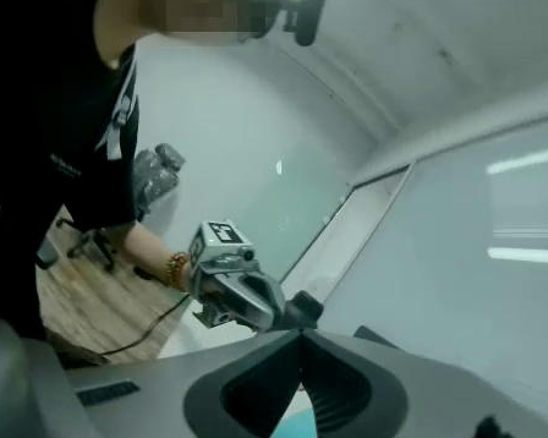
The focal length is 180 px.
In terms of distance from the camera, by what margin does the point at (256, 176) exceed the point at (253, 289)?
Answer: 1.9 metres
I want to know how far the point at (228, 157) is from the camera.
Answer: 2.2 metres
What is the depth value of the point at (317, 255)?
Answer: 2.0 metres
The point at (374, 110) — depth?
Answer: 2.3 metres
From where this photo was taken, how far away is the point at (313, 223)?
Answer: 2.2 metres
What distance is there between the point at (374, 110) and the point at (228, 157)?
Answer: 2.2 metres
